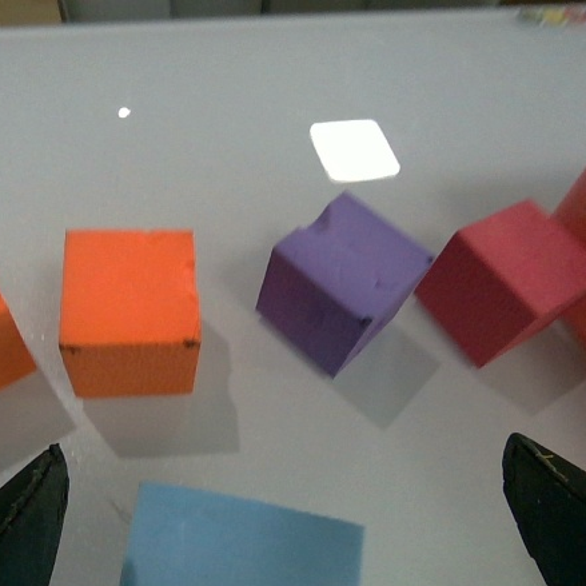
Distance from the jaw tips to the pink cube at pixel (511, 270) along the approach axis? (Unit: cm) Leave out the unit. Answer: 16.5
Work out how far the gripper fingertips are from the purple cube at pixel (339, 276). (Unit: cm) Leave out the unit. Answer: 16.1
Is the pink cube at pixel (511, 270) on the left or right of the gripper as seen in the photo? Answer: right
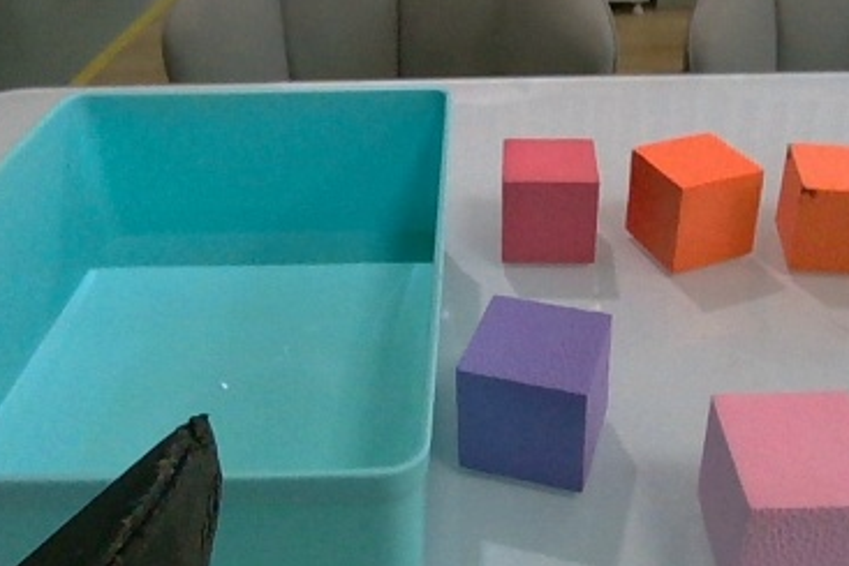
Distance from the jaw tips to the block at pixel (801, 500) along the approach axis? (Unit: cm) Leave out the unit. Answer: 16.0
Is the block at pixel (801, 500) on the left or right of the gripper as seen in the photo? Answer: right
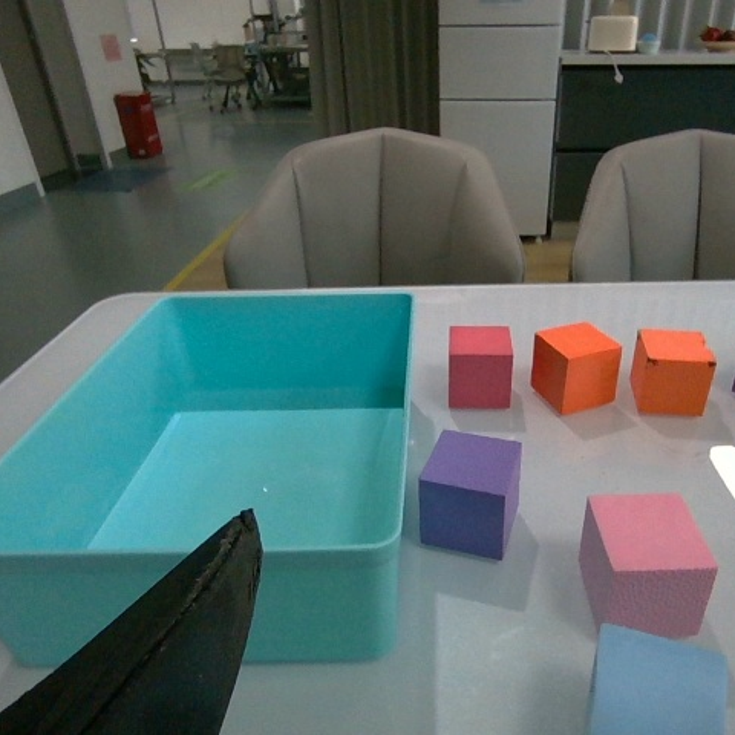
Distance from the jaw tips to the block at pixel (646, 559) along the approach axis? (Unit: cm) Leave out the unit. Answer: 16.4
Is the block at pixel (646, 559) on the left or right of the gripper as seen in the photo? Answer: right
